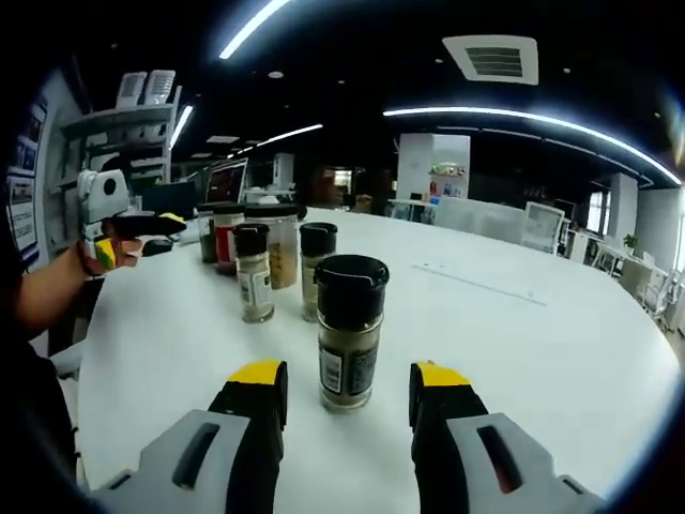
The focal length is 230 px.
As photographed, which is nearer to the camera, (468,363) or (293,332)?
(468,363)

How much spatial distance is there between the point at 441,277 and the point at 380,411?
1.015 feet

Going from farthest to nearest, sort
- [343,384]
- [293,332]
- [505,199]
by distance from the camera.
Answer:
[505,199], [293,332], [343,384]

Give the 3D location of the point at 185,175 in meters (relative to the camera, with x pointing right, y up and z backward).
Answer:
(-4.307, 2.216, -4.579)

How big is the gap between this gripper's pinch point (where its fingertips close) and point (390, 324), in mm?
134

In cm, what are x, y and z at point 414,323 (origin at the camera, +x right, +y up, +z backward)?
(8.1, -7.9, -25.6)

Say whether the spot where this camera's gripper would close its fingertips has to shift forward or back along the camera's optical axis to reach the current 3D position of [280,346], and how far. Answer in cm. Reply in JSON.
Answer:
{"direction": "forward", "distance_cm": 7.9}

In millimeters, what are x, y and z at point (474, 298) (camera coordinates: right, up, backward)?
(204, -64, -317)

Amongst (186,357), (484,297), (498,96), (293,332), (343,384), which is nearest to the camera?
(343,384)

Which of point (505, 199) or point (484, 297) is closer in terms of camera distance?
point (484, 297)

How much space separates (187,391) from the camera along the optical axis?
0.13 m

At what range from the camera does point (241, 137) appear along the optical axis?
4.67 meters

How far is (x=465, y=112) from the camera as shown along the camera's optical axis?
318.0cm

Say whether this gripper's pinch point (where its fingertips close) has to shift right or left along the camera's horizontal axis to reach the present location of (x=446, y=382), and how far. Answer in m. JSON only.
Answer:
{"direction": "right", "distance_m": 0.032}

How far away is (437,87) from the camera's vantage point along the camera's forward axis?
231.6 cm

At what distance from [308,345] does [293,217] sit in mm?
185

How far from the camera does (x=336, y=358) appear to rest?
12.0cm

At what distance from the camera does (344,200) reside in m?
5.33

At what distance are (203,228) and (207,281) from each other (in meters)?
0.13

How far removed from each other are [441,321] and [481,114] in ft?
14.90

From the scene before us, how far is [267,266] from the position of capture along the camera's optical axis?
0.23 meters

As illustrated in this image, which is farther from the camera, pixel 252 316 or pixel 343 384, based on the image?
pixel 252 316

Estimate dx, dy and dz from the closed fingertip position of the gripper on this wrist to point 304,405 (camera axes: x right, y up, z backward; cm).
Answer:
(-4.4, -5.6, -1.5)

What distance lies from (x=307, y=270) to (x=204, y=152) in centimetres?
649.2

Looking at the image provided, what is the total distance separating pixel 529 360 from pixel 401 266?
12.21 inches

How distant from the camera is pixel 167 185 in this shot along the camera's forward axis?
0.75 m

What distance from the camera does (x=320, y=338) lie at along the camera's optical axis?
0.13m
